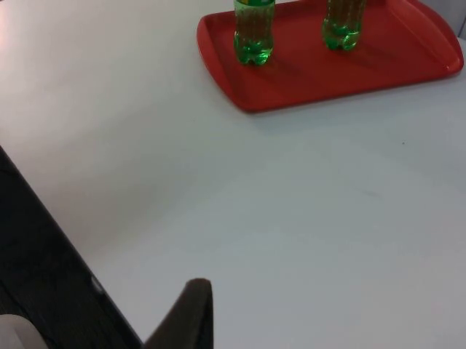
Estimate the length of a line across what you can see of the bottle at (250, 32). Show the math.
Real size ≈ 5.3 cm
Edge pixels: (235, 32), (271, 32)
Size in the image = 271 - 235 = 36 px
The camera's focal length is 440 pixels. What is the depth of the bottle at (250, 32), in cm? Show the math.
Depth = focal length * real size / size in the image = 440 * 5.3 / 36 = 64.8 cm
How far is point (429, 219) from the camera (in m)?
0.477
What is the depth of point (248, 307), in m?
0.414
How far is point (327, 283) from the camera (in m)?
0.428
